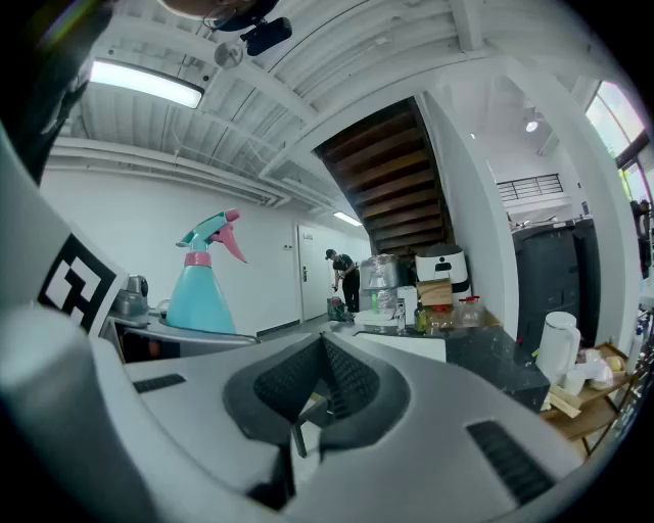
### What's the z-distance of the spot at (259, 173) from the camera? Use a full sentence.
The camera sees the spot at (259, 173) at a depth of 2.07 meters.

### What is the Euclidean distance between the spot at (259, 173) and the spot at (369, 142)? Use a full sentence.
A straight line from the spot at (259, 173) to the spot at (369, 142) would be 1.63 meters long.

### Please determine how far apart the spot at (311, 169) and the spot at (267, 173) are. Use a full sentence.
The segment joining the spot at (311, 169) and the spot at (267, 173) has a length of 0.59 meters.

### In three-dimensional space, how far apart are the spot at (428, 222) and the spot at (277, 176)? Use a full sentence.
Taking depth into account, the spot at (428, 222) and the spot at (277, 176) are 2.51 meters apart.

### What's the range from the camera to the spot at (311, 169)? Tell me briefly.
The scene depth at the spot at (311, 169) is 1.93 meters.

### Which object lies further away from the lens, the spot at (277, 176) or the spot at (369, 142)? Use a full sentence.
In this photo, of the spot at (277, 176) and the spot at (369, 142), the more distant one is the spot at (277, 176).

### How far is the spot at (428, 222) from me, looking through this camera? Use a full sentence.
From the viewpoint of this photo, the spot at (428, 222) is 2.14 meters away.

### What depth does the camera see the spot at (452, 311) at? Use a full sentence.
In this image, the depth of the spot at (452, 311) is roughly 1.07 meters.

